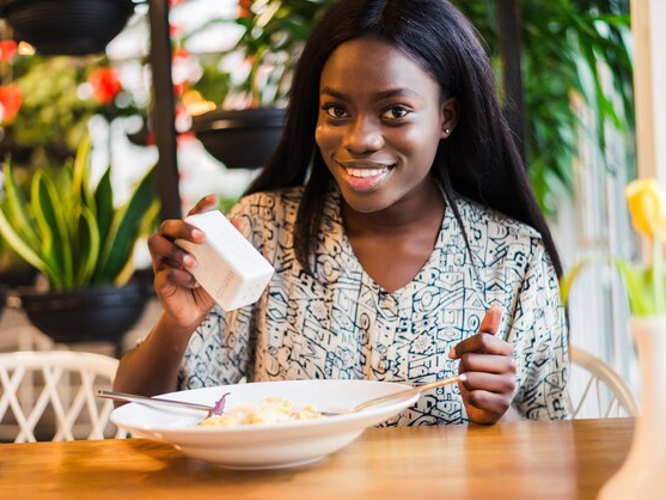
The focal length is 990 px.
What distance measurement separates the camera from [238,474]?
1.01 metres

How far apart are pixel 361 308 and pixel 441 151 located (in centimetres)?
32

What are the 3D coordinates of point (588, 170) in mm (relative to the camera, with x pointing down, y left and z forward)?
(-302, -971, 3751)

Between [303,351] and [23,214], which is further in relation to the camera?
[23,214]

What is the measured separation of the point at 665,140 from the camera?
1.89 metres

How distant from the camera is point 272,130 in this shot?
2.33 m

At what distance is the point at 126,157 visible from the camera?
379 centimetres

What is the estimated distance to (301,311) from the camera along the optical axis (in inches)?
64.5

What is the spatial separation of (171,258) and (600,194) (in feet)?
8.94

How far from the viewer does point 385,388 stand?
120 centimetres

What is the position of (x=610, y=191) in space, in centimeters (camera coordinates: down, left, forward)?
(-20, -94, 337)

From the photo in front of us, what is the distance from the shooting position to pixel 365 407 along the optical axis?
45.2 inches

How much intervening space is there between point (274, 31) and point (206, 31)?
0.36 metres

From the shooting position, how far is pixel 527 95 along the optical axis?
121 inches

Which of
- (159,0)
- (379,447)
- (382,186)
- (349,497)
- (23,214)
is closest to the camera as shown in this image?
(349,497)

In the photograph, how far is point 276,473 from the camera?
3.28 feet

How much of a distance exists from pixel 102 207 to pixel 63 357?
37.1 inches

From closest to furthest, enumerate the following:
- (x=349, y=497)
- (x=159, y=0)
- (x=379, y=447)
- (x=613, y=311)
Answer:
1. (x=349, y=497)
2. (x=379, y=447)
3. (x=159, y=0)
4. (x=613, y=311)

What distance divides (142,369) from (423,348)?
0.44 meters

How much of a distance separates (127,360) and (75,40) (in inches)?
39.5

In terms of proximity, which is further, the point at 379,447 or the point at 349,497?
the point at 379,447

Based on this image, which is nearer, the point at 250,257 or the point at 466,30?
the point at 250,257

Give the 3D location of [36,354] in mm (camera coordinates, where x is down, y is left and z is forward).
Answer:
(185, 524, 1754)
